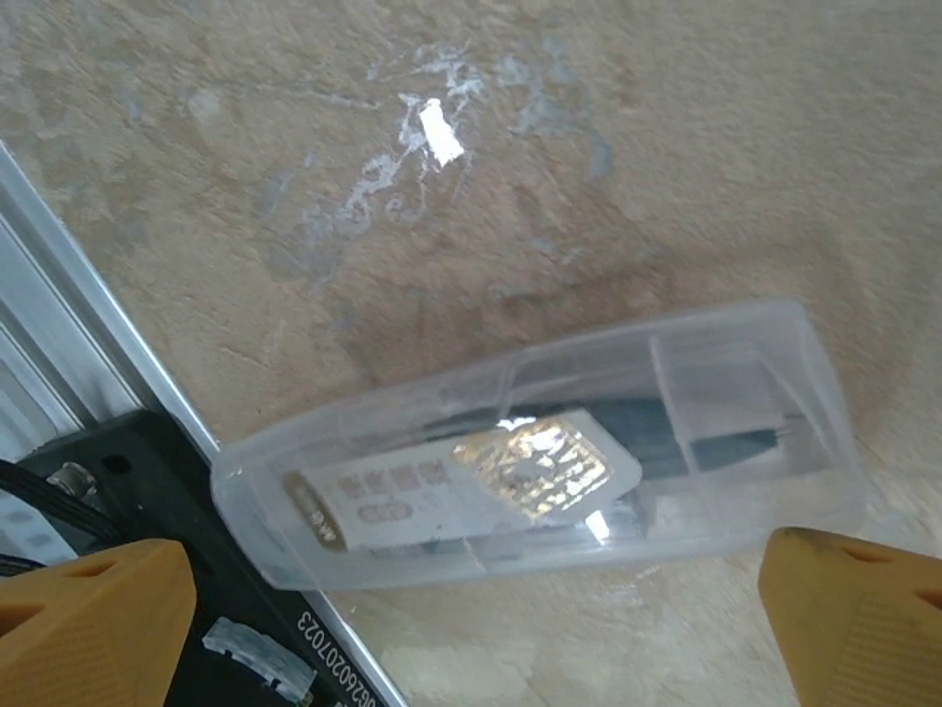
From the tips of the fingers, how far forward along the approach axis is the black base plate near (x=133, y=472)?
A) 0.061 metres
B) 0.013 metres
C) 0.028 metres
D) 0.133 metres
A) 0.061 metres
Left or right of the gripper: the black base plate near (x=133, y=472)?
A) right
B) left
B) left
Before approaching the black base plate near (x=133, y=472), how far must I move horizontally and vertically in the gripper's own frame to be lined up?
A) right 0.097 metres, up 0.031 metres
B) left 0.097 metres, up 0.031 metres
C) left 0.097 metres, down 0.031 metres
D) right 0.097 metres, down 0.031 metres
C) left 0.097 metres, down 0.031 metres
